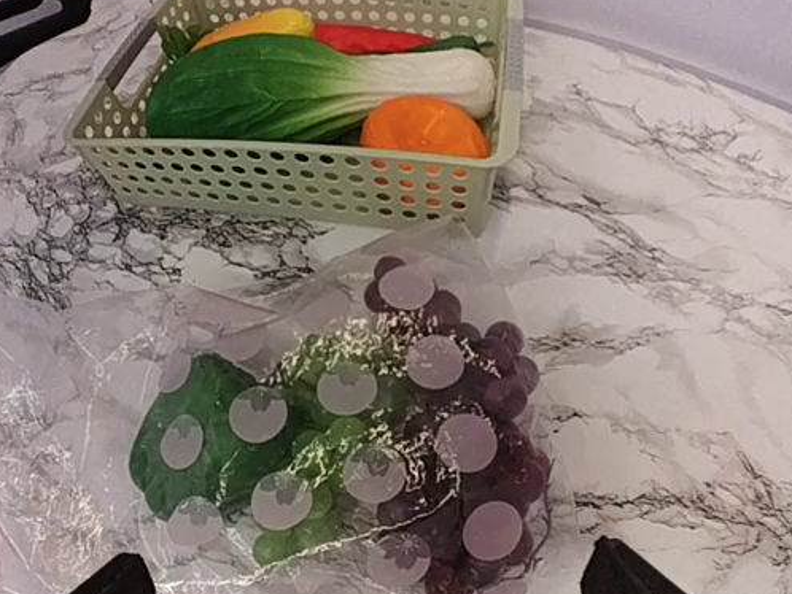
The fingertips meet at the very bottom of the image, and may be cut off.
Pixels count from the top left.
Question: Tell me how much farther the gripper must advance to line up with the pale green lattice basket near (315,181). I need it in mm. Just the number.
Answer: 260

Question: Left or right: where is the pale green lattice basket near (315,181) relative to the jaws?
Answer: left

